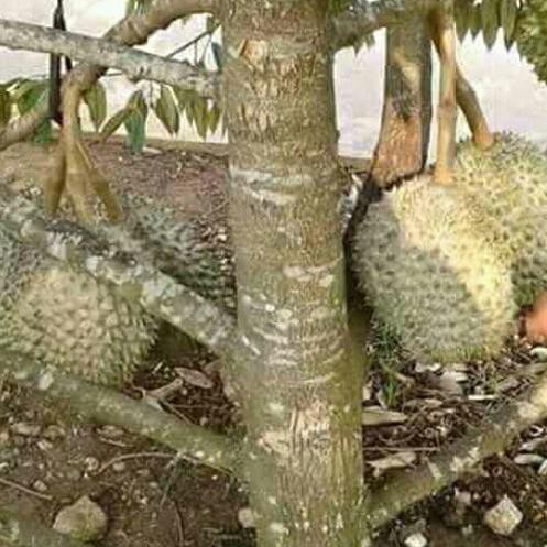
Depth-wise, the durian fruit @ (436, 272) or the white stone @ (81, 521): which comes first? the durian fruit
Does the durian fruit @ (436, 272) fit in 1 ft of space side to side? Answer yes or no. yes
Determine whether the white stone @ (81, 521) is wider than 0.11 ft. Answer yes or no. yes
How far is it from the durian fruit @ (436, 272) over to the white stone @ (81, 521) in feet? Around 3.0 ft, point to point.
